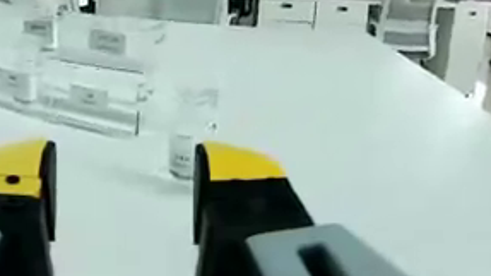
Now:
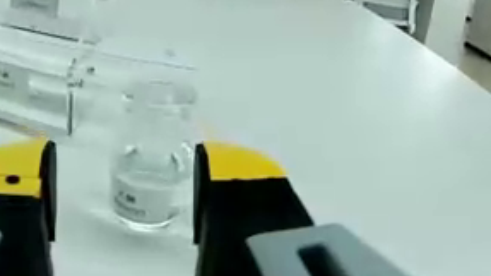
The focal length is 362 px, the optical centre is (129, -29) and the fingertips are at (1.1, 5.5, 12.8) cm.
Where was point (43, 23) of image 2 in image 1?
[116, 61]
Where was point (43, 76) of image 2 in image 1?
[119, 97]
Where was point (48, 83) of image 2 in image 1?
[122, 102]
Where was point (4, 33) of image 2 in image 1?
[86, 69]
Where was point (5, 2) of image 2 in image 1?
[84, 47]
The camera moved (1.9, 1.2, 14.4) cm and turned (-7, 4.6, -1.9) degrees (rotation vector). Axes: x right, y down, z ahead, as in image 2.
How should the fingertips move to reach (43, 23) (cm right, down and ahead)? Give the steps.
Match in image 1: (116, 61)
Lens distortion: small
Corrected for the turn = (116, 61) rotated by (7, -4.6, 1.9) degrees = (85, 15)
Shift in x = 85 - 43 = 42 px
Pixels from centre = 85 - 129 = -44 px
Depth = (focal length × move right - pixels from centre × move ahead) / shift = (362 × 1.9 - (-44) × 14.4) / 42 = (687.8 - (-633.6)) / 42 = 1321.4 / 42 = 31.5 cm
Right of the camera ≈ -7.6 cm
Down from the camera ≈ 4.6 cm
Offset = (right, down, depth) - fingertips = (-7.6, 4.6, 31.5) - (1.1, 5.5, 12.8) = (-8.7, -0.9, 18.7) cm
Between the fingers? no
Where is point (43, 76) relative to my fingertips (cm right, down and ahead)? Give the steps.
Match in image 1: (119, 97)
Lens distortion: too large to triangulate
Depth ≈ 27.6 cm
Right of the camera ≈ -6.9 cm
Down from the camera ≈ 8.4 cm
Offset = (right, down, depth) - fingertips = (-6.9, 8.4, 27.6) - (1.1, 5.5, 12.8) = (-8.0, 2.9, 14.8) cm
Between the fingers? no
